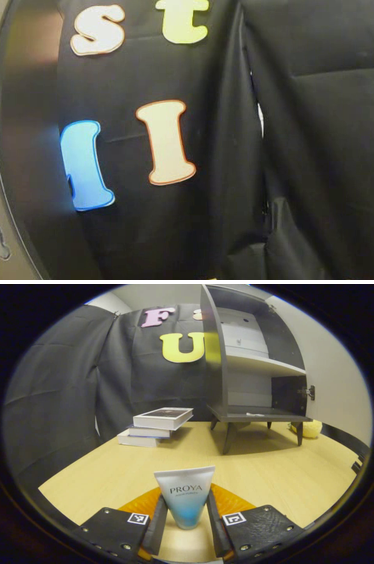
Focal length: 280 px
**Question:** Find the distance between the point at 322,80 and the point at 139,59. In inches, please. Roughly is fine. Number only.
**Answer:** 24

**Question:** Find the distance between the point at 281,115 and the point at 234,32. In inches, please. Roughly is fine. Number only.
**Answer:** 19

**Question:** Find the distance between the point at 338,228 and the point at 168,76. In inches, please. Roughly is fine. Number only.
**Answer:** 31

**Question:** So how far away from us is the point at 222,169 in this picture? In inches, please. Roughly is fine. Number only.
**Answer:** 39

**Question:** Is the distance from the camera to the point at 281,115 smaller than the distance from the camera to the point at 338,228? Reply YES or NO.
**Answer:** NO.

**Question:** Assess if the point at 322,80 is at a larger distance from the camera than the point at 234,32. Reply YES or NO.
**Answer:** NO.

